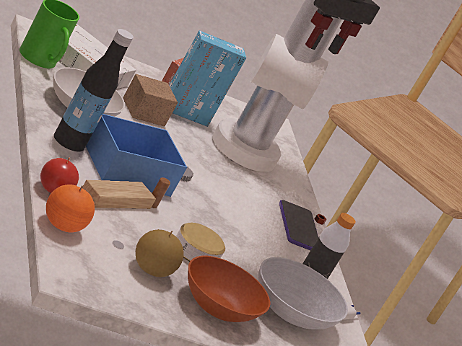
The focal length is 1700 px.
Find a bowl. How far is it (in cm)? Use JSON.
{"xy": [226, 290], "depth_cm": 280.9}
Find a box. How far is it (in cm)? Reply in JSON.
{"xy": [205, 77], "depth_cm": 328.1}
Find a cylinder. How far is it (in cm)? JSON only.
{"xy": [160, 191], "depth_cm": 293.2}
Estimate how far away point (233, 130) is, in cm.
329.0
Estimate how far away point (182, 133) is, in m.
3.258
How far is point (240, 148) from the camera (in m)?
3.246
